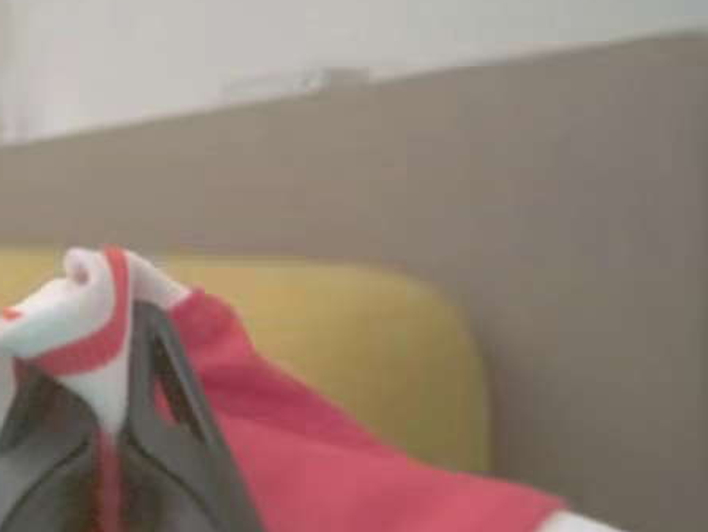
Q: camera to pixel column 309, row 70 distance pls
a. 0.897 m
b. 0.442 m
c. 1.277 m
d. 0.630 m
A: c
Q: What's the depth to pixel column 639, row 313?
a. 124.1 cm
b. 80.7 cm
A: b
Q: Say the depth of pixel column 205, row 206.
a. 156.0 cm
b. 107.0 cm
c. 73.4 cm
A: b
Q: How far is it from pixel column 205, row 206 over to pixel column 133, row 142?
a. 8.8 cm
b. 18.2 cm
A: b
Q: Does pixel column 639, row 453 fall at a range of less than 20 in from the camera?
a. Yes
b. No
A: b
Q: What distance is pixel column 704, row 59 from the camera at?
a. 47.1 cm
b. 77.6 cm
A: b
